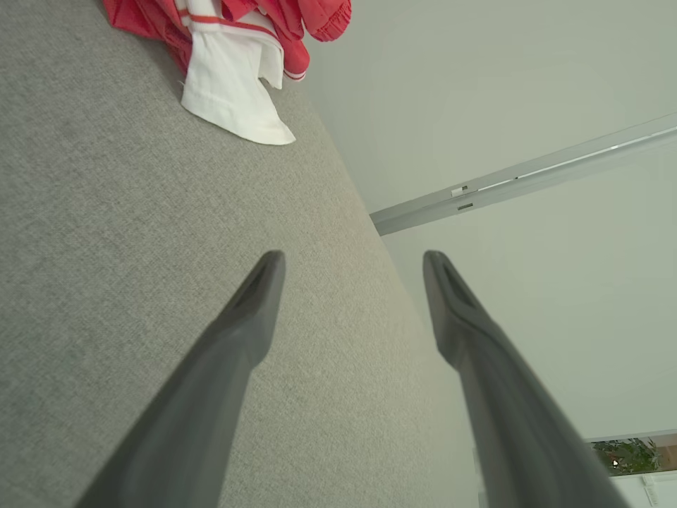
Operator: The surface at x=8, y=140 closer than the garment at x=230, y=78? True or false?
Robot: true
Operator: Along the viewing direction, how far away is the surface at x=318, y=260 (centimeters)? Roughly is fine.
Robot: about 31 centimeters
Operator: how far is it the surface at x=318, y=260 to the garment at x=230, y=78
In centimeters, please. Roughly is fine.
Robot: about 16 centimeters
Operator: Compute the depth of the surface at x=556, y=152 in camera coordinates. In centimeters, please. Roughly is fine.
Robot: about 70 centimeters
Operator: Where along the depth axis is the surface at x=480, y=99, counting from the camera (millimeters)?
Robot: about 668 millimeters
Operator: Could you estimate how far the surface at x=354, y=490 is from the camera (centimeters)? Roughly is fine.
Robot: about 28 centimeters
